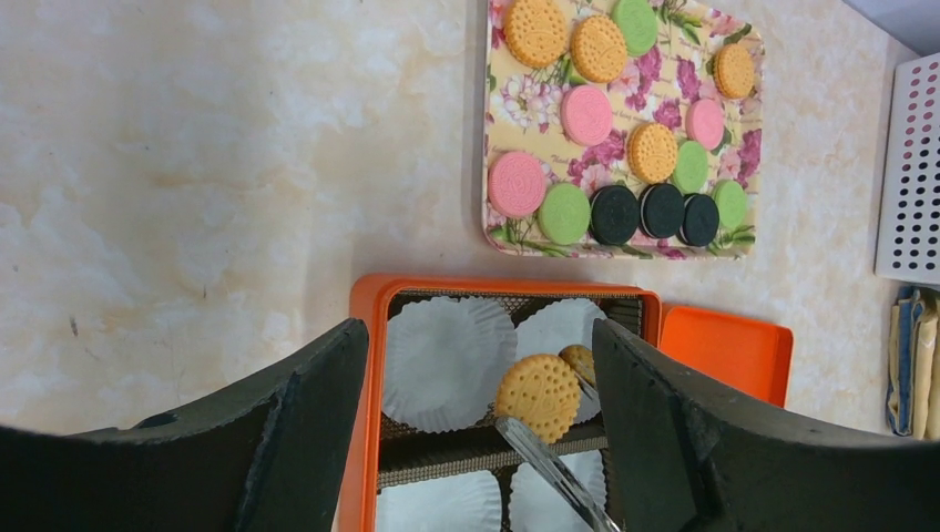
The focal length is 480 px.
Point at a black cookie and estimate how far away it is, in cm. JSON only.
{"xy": [615, 205], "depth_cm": 36.3}
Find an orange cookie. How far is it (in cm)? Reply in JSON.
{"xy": [599, 44], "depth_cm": 34.8}
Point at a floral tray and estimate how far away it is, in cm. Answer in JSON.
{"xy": [667, 80], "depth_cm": 39.8}
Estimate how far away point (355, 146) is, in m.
0.28
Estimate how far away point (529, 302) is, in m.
0.34
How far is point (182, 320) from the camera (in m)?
0.25
